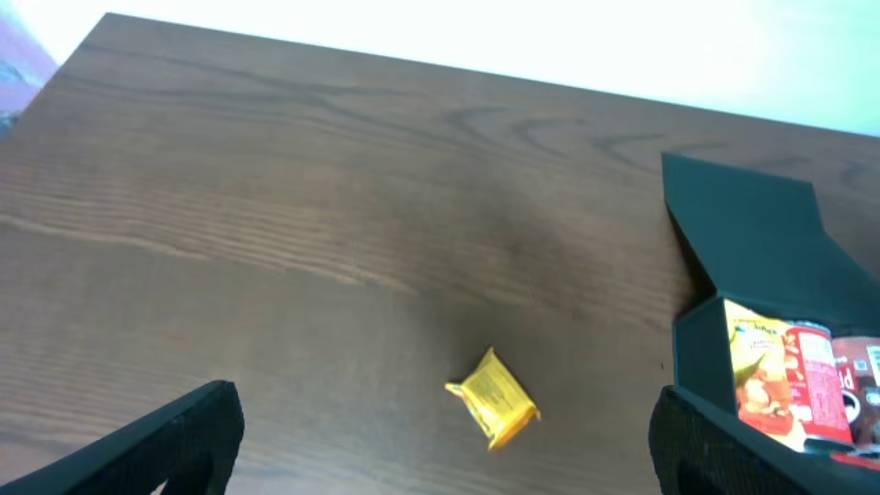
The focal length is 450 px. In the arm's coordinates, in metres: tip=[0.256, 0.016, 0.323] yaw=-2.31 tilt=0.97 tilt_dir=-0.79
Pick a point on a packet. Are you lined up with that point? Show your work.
Packet: at (502, 407)
Spot straight below the gripper: (406, 476)
Error right in the image ~ 0.081 m
Error up in the image ~ 0.054 m
Image right, in the arm's axes = (cos(yaw), sin(yaw)) = (cos(-2.31), sin(-2.31)) = (-0.674, -0.739)
Image up, in the arm's axes = (-sin(yaw), cos(yaw)) = (0.739, -0.674)
Move = error right * image right + error up * image up = 0.081 * (-0.674, -0.739) + 0.054 * (0.739, -0.674) = (-0.015, -0.096) m
New position = tip + move = (0.256, 0.016) + (-0.015, -0.096) = (0.241, -0.080) m
Length of the move = sqrt((-0.015)**2 + (-0.096)**2) = 0.097 m
Lined up (within 0.02 m)? 0.097 >= 0.02, so no
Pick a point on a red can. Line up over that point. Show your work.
Red can: at (817, 407)
Spot straight below the gripper: (406, 476)
Error right in the image ~ 0.338 m
Error up in the image ~ 0.052 m
Image right, in the arm's axes = (cos(yaw), sin(yaw)) = (cos(-2.31), sin(-2.31)) = (-0.674, -0.739)
Image up, in the arm's axes = (-sin(yaw), cos(yaw)) = (0.739, -0.674)
Move = error right * image right + error up * image up = 0.338 * (-0.674, -0.739) + 0.052 * (0.739, -0.674) = (-0.189, -0.285) m
New position = tip + move = (0.256, 0.016) + (-0.189, -0.285) = (0.067, -0.269) m
Length of the move = sqrt((-0.189)**2 + (-0.285)**2) = 0.342 m
Already lined up (within 0.02 m)? 0.342 >= 0.02, so no
